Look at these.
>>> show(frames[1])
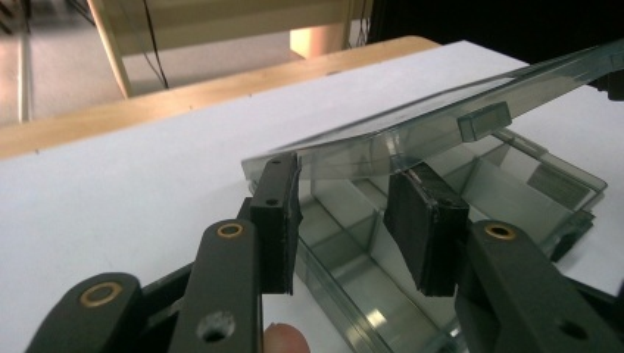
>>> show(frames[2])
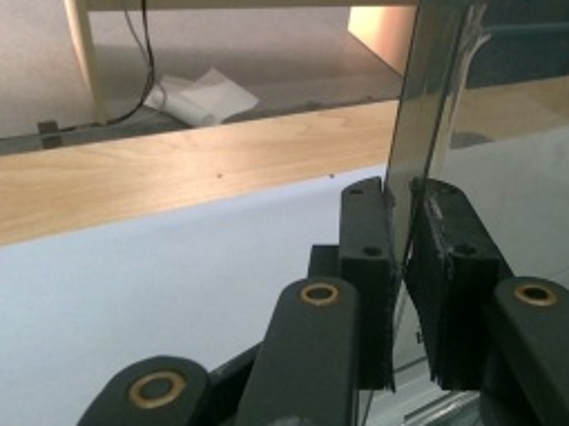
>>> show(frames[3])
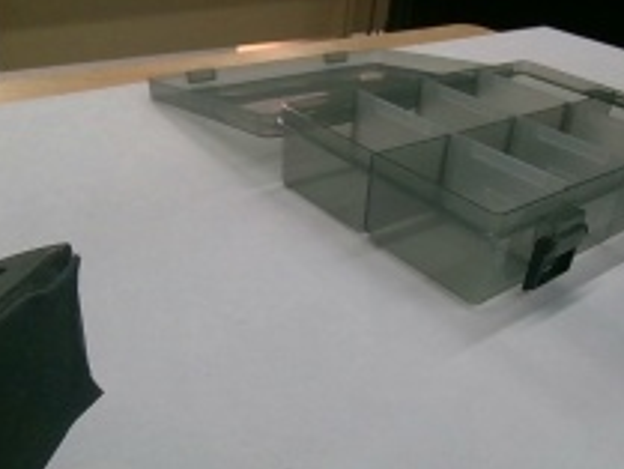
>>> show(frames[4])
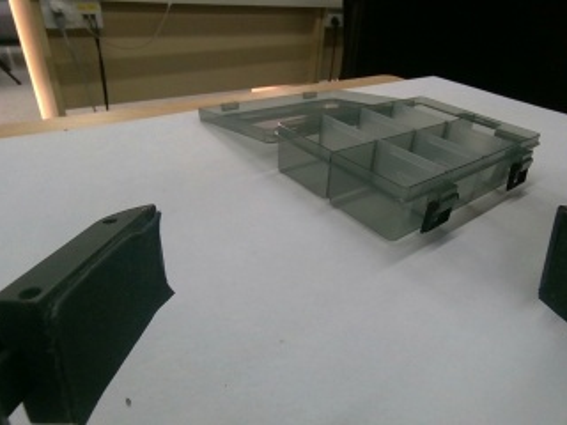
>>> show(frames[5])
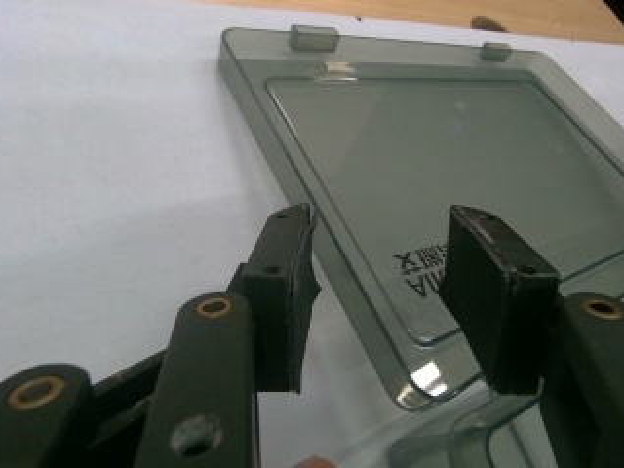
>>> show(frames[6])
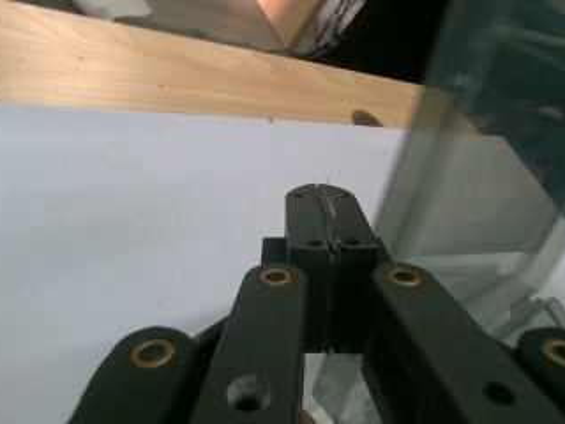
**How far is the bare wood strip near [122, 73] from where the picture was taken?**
24.1 centimetres

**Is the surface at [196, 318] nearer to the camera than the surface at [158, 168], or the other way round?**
the surface at [196, 318]

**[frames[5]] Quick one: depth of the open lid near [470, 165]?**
18.6 centimetres

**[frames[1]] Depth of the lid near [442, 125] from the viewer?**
8.7 centimetres

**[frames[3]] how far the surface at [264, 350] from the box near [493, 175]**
12.9 centimetres

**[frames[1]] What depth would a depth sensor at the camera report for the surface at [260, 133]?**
30.8 centimetres

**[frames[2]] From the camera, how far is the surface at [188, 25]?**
214.5 centimetres

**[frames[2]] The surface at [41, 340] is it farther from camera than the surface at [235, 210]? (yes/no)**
no

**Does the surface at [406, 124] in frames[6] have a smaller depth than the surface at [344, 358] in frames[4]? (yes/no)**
no

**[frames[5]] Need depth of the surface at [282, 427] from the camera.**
10.9 centimetres

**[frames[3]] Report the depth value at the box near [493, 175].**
27.9 centimetres

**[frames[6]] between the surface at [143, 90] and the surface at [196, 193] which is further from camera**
the surface at [143, 90]

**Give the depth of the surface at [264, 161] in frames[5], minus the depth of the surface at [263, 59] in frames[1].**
-204.0 centimetres

